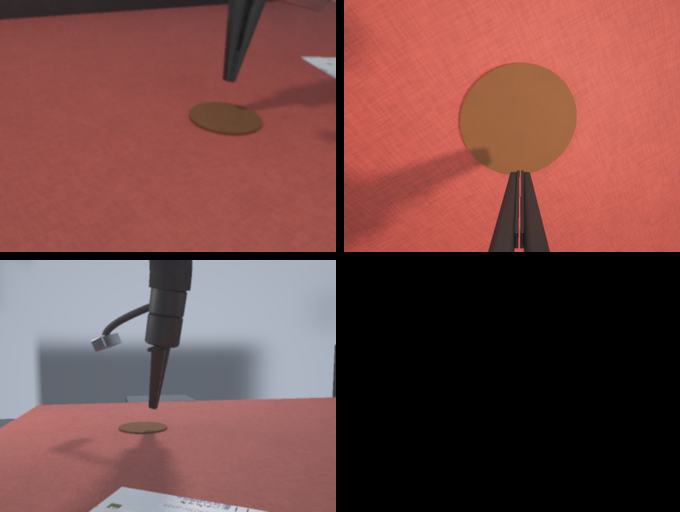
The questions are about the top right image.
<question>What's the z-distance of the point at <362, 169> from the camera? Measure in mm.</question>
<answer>Approximately 170 millimetres.</answer>
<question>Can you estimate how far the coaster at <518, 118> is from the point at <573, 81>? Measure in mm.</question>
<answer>Approximately 56 millimetres.</answer>
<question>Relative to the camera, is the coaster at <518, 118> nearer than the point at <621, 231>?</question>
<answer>Yes.</answer>
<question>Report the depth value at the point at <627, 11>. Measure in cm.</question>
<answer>Approximately 15.4 centimetres.</answer>
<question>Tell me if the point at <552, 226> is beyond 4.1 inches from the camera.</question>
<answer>Yes.</answer>
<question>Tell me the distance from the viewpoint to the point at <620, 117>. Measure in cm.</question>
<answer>Approximately 18.5 centimetres.</answer>
